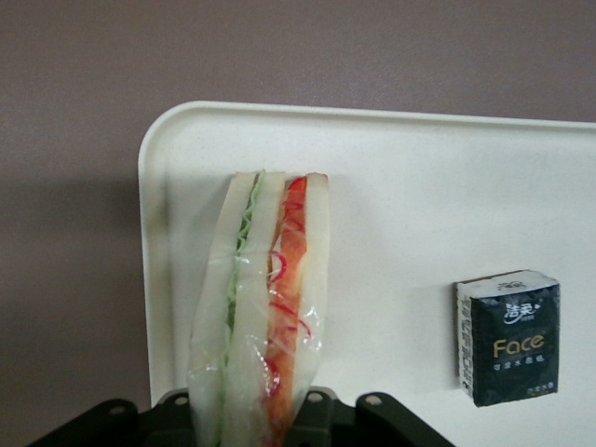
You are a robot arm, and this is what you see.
Question: Say how much deeper the point at (579,293) sits than the sandwich located at (266,289). Use inches. Answer in a sentence.
Answer: The front-to-back separation from the sandwich located at (266,289) back to the point at (579,293) is 4.4 in.

Question: Which is the closer of the two, the point at (227,268) or the point at (176,165)? Answer in a sentence.
Answer: Comparing the point at (227,268) and the point at (176,165), the smaller distance from the camera belongs to the point at (227,268).

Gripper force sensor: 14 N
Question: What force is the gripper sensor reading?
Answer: 14 N

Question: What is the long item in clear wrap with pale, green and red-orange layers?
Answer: A sandwich

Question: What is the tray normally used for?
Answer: Carrying or holding items

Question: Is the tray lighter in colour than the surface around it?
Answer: Yes, it is lighter.

